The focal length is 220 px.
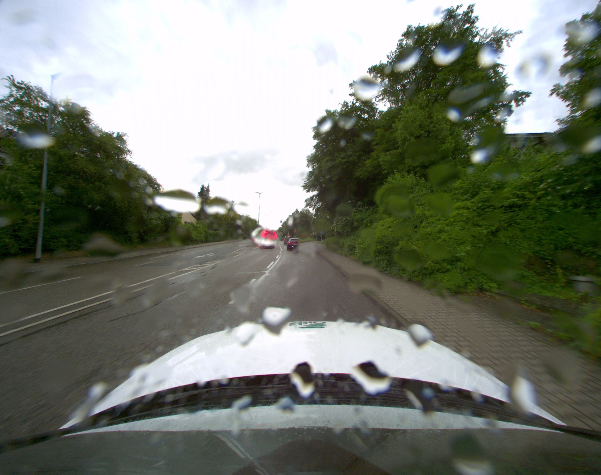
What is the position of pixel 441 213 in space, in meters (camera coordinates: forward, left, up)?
(7.86, -4.78, 0.76)

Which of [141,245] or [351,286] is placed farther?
[141,245]

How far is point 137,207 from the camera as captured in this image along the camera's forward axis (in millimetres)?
19871

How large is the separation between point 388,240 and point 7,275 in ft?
50.6

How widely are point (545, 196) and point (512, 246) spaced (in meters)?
1.61

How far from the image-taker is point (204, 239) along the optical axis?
130ft

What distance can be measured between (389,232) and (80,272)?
13.7m

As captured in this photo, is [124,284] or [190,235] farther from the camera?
[190,235]

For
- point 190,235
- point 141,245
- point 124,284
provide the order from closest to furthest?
point 124,284
point 141,245
point 190,235

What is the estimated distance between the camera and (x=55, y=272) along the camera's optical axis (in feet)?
33.8

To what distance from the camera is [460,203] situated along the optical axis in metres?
8.08

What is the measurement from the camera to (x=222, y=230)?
59.1m

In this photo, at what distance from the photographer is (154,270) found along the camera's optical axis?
10.6 m

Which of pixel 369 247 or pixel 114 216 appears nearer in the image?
pixel 369 247

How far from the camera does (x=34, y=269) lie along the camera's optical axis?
10.5 metres

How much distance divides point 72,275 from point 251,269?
24.1 ft

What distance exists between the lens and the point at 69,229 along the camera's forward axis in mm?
13914

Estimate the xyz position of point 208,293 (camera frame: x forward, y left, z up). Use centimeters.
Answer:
(641, 274, -160)

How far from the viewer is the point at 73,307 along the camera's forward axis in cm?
499

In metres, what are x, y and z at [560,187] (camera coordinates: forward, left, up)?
(6.13, -6.97, 1.32)

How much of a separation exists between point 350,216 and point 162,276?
1575cm

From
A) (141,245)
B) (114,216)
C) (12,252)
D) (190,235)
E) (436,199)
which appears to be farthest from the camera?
(190,235)

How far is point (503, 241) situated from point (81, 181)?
20615 millimetres
